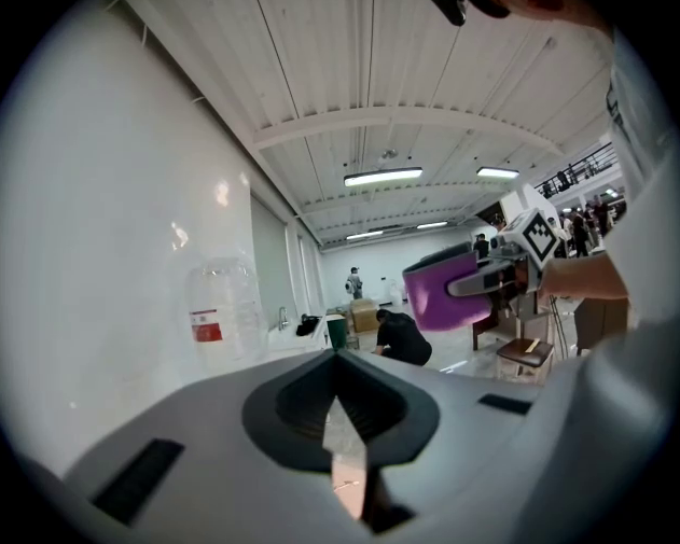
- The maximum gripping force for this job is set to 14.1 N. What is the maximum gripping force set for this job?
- 14.1 N
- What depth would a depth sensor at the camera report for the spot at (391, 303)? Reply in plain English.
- Around 415 centimeters.
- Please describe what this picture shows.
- A wide-angle view from a gripper shows a white-walled indoor space with several people in the background, a clear container with a label on the left, and a second gripper holding a purple object on the right.
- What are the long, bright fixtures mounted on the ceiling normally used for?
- Lighting the room
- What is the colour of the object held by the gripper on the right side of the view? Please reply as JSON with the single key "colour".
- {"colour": "purple"}
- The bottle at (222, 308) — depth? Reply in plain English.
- The depth is 41 centimeters.
